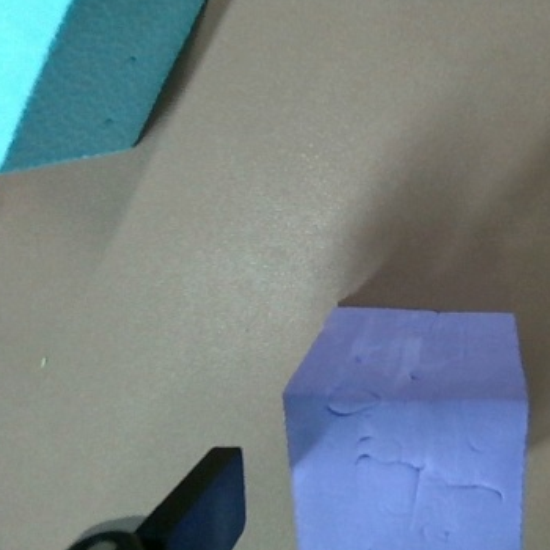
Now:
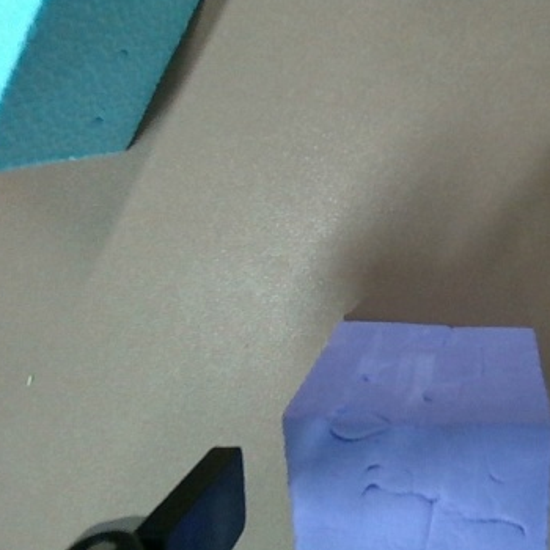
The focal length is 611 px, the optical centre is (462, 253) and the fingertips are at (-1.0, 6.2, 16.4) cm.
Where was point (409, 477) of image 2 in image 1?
[398, 447]
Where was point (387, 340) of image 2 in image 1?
[378, 324]
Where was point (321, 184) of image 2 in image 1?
[316, 179]
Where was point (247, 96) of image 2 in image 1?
[246, 97]
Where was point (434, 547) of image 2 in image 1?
[420, 511]
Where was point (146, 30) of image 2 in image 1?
[153, 38]
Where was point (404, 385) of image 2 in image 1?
[393, 365]
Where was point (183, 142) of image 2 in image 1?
[186, 140]
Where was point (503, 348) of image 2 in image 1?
[485, 331]
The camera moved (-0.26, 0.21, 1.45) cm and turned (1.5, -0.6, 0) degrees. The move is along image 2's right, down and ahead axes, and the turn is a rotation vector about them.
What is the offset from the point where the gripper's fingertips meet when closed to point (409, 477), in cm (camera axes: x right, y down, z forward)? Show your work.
Match in image 1: (398, 447)
Lens distortion: small
Corrected for the turn = (398, 447) rotated by (-1.5, 0.6, 0) degrees = (404, 465)
Parallax in y = 465 - 477 = -12 px
Pixels from centre = 465 - 253 = 212 px
Depth = (focal length * move down - pixels from centre * move ahead) / parallax = (611 * 0.21 - 212 * 1.45) / (-12) = (128.31 - 307.4) / (-12) = -179.09 / (-12) = 14.9 cm
Right of the camera = (x - centre x) * depth / focal length = (409 - 462) * 14.9 / 611 = -1.3 cm
Down from the camera = (y - centre y) * depth / focal length = (477 - 253) * 14.9 / 611 = 5.5 cm
Offset = (right, down, depth) - fingertips = (-1.3, 5.5, 14.9) - (-1.0, 6.2, 16.4) = (-0.3, -0.7, -1.5) cm
Would the fingertips close on that exact spot? yes
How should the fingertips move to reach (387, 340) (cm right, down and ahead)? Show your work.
Match in image 1: (378, 324)
Lens distortion: small
Corrected for the turn = (378, 324) rotated by (-1.5, 0.6, 0) degrees = (384, 340)
Parallax in x = 384 - 387 = -3 px, too small to triangulate
Depth ≈ 18.2 cm
Right of the camera = (x - centre x) * depth / focal length = (387 - 462) * 18.2 / 611 = -2.2 cm
Down from the camera = (y - centre y) * depth / focal length = (340 - 253) * 18.2 / 611 = 2.6 cm
Offset = (right, down, depth) - fingertips = (-2.2, 2.6, 18.2) - (-1.0, 6.2, 16.4) = (-1.2, -3.6, 1.8) cm
Would the fingertips close on that exact spot? no
